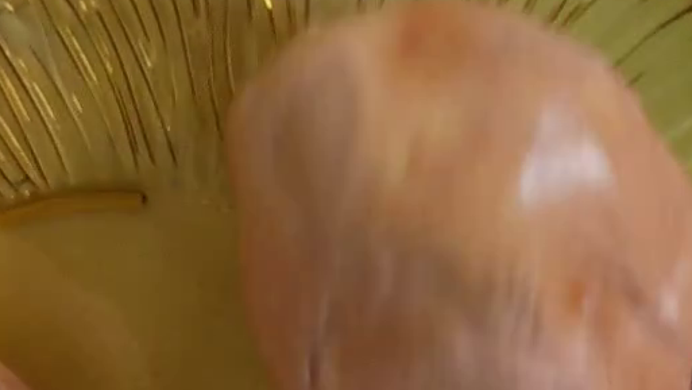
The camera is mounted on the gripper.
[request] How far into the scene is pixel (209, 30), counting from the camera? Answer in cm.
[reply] Estimated at 19.3 centimeters.
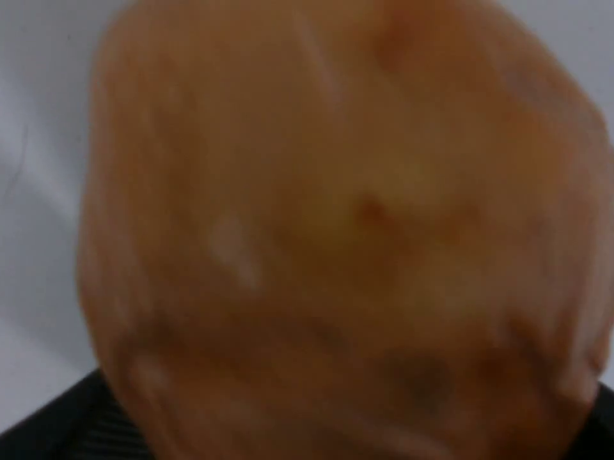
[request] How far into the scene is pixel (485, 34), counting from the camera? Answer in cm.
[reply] Estimated at 12.4 centimeters.
